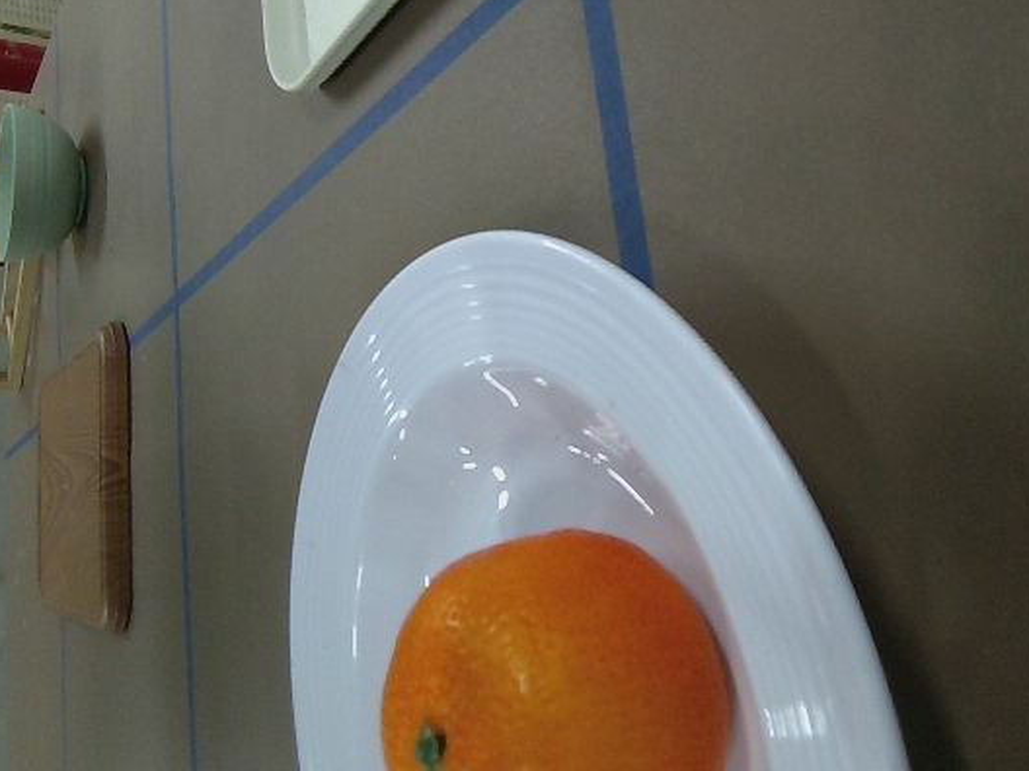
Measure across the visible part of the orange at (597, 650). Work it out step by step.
Physical size ≈ 6.6 cm
Edges: (394, 650), (718, 650)
Size in the image = 718 - 394 = 324 px
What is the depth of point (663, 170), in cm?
21.3
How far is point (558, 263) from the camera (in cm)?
18.6
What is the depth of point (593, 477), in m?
0.214
